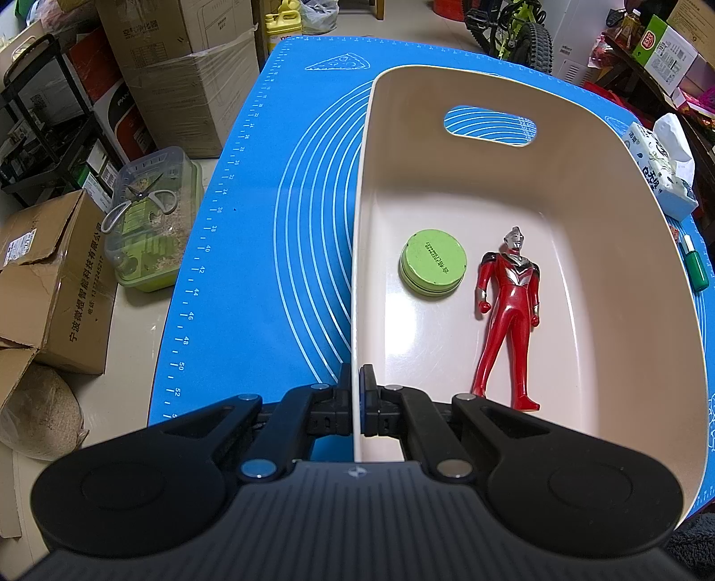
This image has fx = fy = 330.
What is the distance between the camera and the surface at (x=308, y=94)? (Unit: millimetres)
344 millimetres

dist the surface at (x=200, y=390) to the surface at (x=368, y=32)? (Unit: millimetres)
1725 millimetres

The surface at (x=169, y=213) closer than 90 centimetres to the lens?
Yep

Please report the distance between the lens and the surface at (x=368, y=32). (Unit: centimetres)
128 centimetres

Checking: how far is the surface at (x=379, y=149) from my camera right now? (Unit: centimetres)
23 centimetres

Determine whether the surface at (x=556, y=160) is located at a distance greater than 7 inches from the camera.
Yep

